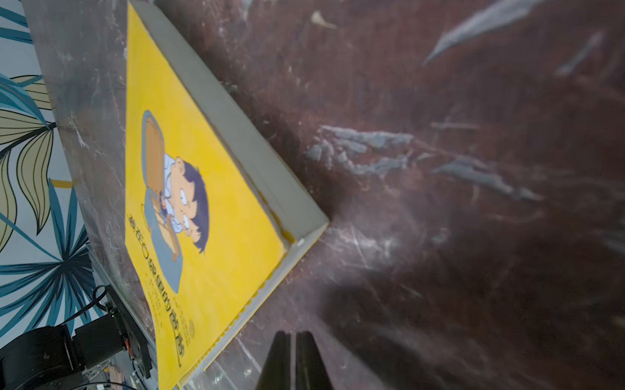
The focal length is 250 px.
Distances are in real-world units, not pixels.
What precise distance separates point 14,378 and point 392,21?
519 millimetres

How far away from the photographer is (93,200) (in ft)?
1.288

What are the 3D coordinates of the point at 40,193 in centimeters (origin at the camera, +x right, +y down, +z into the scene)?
(-60.4, -0.3, 51.2)

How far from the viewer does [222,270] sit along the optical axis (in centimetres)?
10.3

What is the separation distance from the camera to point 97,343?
0.363 metres

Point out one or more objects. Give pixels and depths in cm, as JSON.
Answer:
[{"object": "cover", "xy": [202, 212], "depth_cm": 10.7}]

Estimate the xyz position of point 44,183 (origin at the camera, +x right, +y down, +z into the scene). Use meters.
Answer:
(-0.598, -0.023, 0.514)

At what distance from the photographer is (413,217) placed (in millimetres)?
72

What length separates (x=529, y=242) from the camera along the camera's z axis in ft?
0.189

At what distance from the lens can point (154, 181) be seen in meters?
0.143

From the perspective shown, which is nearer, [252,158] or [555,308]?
[555,308]

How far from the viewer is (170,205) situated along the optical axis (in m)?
0.133

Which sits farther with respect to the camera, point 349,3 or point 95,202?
point 95,202

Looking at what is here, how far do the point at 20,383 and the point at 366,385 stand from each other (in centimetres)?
45.4

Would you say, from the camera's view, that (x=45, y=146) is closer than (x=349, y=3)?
No

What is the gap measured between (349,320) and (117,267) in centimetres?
44.1

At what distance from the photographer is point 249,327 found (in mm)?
143

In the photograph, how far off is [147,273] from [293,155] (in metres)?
0.181
